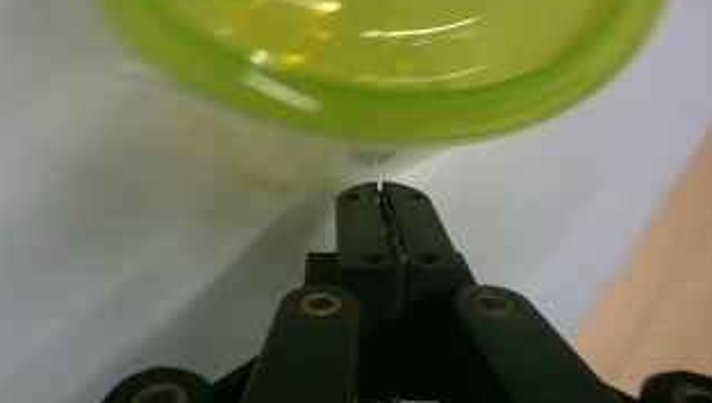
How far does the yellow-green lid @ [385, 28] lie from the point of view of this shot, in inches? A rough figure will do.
5 inches

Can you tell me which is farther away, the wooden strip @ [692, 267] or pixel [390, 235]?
the wooden strip @ [692, 267]

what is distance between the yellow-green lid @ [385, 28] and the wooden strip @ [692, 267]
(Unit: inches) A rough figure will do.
5 inches

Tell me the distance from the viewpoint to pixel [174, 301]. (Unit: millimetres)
107 millimetres

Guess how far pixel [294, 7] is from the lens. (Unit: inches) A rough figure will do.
5 inches

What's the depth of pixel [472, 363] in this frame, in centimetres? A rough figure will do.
7 centimetres

